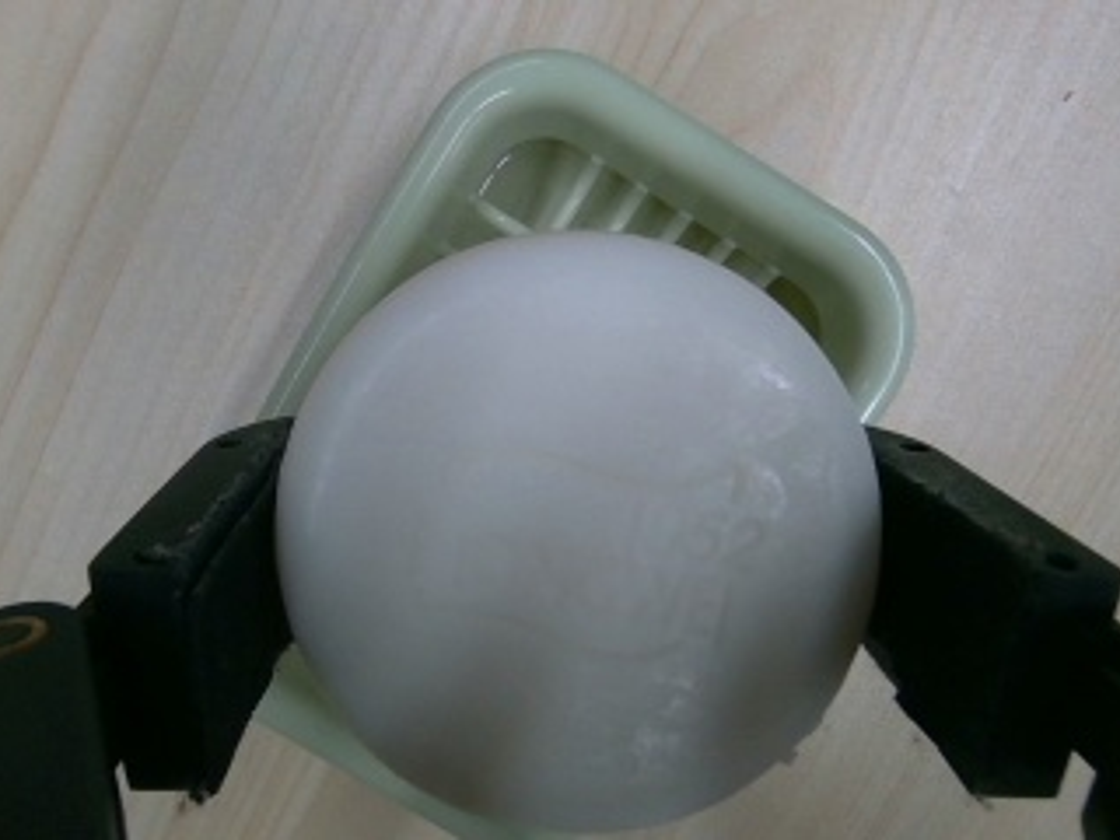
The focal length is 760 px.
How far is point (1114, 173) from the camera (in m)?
0.144
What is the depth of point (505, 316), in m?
0.073
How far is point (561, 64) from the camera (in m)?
0.117
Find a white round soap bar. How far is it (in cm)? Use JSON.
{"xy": [579, 502], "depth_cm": 7.2}
